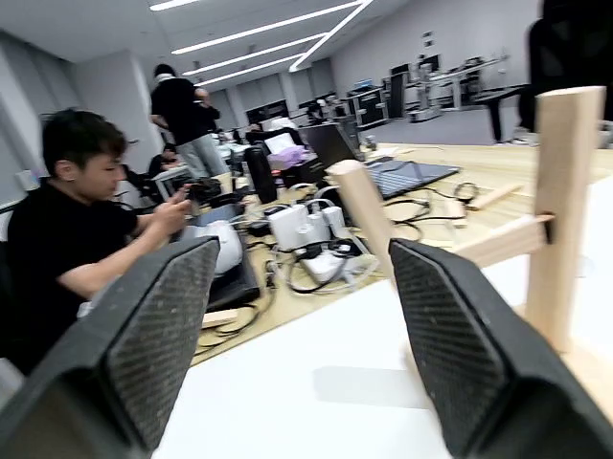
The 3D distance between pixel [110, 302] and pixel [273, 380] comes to 351 millimeters.
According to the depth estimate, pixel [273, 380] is 368 millimeters from the camera.
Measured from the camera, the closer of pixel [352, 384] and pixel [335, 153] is pixel [352, 384].
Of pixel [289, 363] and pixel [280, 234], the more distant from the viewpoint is pixel [280, 234].
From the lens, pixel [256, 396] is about 352 millimeters away.
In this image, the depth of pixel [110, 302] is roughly 60 millimeters.
